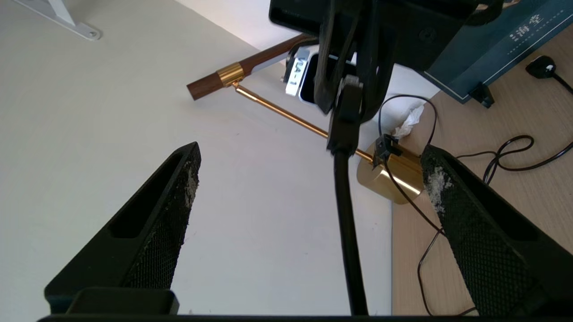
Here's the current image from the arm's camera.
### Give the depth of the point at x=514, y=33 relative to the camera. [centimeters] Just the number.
50.8

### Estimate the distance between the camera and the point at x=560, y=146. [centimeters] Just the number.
38.8

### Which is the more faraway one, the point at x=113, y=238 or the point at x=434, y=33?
point at x=434, y=33

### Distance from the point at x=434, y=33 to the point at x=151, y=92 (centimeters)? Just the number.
52.6

